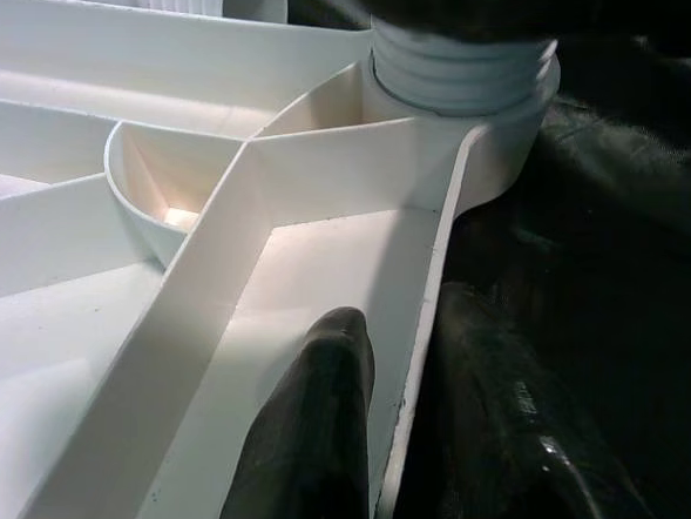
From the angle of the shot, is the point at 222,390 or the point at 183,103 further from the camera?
the point at 183,103

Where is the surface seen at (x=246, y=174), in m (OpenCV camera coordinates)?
(-0.031, -0.027, 0.151)

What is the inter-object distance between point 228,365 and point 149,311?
2.8 centimetres

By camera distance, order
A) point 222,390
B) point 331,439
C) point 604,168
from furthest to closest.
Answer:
point 604,168, point 222,390, point 331,439

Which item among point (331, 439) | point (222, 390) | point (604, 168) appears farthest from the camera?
point (604, 168)

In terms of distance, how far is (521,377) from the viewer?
63 millimetres

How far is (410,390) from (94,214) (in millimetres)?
122

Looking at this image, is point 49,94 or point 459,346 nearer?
point 459,346

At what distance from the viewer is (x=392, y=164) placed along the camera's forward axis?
0.146m

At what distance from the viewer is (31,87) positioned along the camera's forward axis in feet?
0.754

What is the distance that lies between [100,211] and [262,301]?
61 millimetres

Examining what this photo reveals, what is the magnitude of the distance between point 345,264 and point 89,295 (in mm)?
85

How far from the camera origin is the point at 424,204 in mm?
153

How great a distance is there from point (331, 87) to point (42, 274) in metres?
0.115

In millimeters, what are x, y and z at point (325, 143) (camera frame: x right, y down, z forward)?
(-6, -35, 145)

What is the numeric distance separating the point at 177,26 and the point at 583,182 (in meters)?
0.167

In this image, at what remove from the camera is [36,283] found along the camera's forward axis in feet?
0.520

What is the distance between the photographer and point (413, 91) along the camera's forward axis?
13.3 cm

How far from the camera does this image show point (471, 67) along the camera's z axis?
0.395ft

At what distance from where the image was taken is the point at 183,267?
0.409ft

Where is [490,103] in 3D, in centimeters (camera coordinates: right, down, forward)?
(4.0, -4.3, 12.9)

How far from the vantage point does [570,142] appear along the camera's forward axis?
0.584ft

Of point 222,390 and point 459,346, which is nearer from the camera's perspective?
point 459,346
